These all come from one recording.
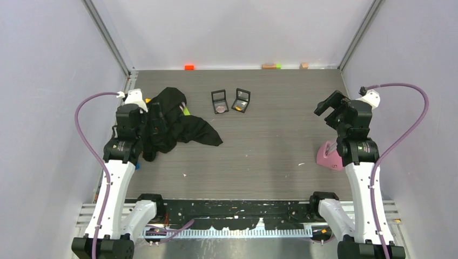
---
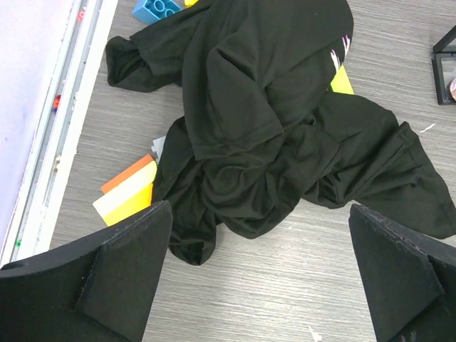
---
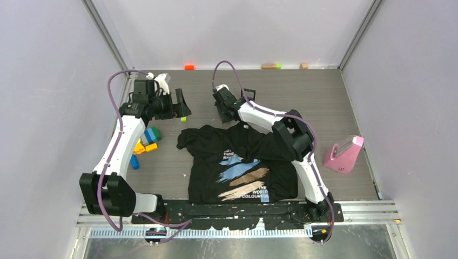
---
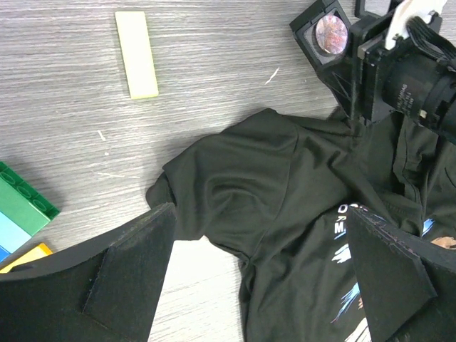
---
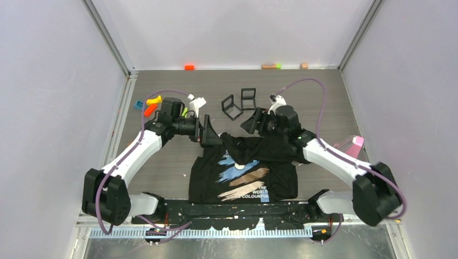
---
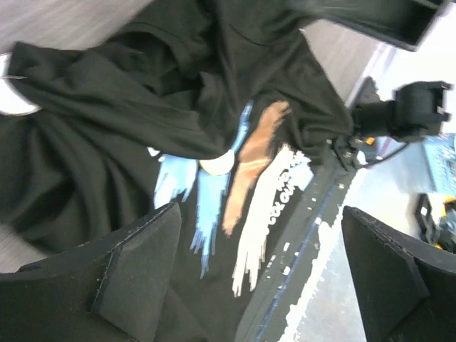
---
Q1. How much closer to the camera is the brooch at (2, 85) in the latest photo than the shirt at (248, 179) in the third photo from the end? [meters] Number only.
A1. 0.114

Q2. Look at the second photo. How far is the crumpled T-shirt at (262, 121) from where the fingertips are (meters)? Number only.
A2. 0.165

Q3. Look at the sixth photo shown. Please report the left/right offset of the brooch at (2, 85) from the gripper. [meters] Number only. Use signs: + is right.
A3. -0.167

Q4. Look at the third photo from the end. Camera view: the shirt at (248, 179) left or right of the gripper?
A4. left

